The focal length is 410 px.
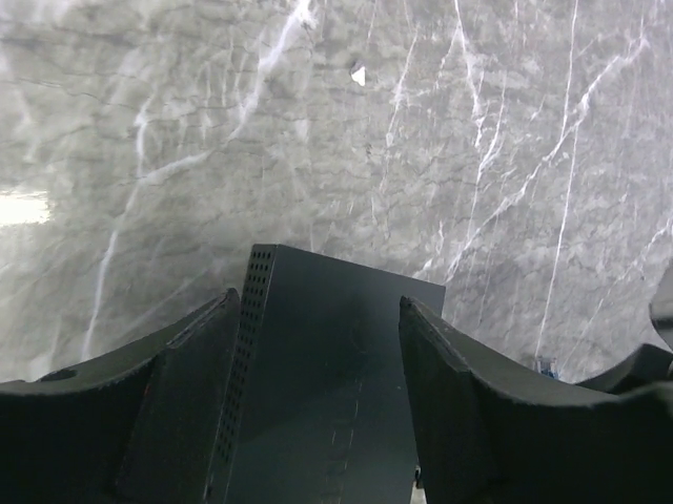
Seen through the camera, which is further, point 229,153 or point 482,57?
point 482,57

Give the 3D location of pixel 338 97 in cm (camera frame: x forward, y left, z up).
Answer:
(20.6, -0.2, 7.9)

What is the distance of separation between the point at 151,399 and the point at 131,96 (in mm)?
124

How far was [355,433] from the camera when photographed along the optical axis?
0.184 metres

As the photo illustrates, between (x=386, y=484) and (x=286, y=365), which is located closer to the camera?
(x=286, y=365)

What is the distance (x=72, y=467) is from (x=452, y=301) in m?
0.224

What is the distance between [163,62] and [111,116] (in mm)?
30

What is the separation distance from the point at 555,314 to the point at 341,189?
0.710 ft

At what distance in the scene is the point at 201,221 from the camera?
17.0 cm

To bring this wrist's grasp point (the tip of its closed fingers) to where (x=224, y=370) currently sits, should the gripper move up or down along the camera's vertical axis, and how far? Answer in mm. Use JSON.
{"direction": "down", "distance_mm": 19}

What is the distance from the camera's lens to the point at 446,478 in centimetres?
8.6

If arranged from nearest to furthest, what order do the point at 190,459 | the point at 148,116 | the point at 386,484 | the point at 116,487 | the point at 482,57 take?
the point at 116,487
the point at 190,459
the point at 148,116
the point at 386,484
the point at 482,57

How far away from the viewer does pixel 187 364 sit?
3.87 inches

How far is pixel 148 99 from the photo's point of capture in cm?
15.9

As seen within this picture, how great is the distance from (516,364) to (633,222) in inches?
15.62

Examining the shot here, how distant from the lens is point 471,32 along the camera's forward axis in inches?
10.26

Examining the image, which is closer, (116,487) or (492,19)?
(116,487)

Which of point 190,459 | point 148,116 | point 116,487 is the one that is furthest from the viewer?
point 148,116

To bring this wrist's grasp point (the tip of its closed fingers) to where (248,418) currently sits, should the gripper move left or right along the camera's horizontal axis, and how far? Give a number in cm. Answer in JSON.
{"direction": "left", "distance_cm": 2.7}

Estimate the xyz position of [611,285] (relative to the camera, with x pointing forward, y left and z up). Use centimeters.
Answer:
(36.7, -24.9, -2.7)

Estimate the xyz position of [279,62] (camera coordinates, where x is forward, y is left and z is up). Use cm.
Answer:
(18.8, 2.6, 8.8)

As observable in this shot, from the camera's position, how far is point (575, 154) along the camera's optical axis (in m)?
0.331

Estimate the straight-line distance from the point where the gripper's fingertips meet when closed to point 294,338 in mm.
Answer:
26

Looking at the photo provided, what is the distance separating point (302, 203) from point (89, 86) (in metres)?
0.095

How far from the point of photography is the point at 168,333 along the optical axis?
0.102 metres

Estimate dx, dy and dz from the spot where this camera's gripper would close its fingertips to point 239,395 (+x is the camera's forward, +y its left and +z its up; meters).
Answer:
(0.010, 0.031, -0.037)

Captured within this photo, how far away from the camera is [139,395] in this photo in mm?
75
